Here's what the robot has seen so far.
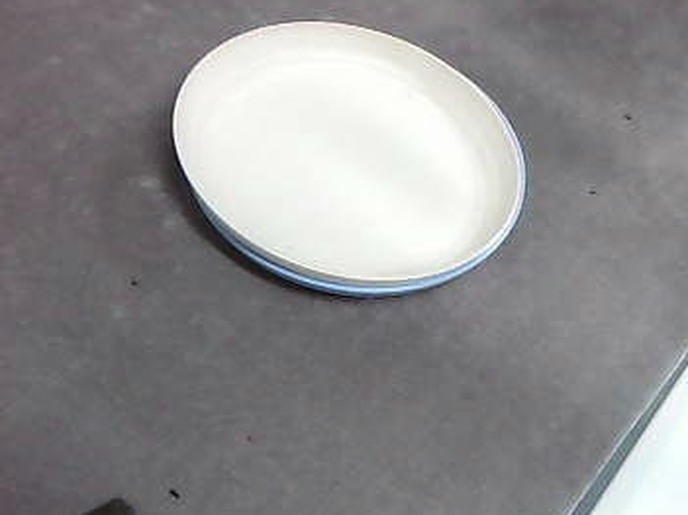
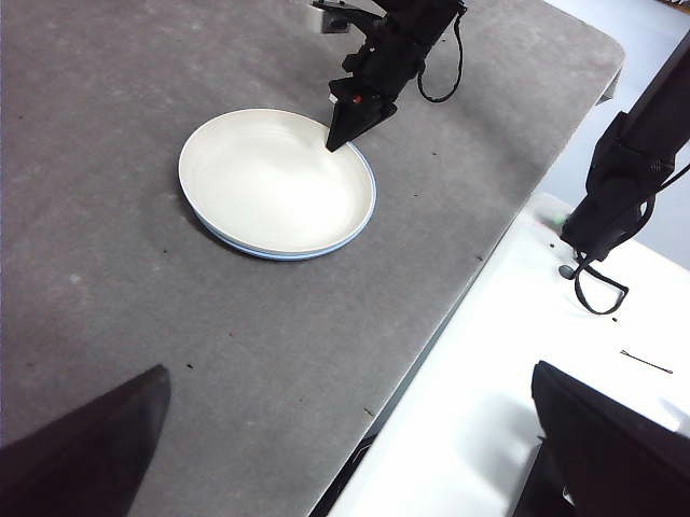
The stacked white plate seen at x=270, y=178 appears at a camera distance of 0.545 m.
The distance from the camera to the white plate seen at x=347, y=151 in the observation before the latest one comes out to 0.548 m.
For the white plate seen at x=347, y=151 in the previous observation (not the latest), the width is 0.205 m.
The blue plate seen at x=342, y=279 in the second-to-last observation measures 0.205 m across.
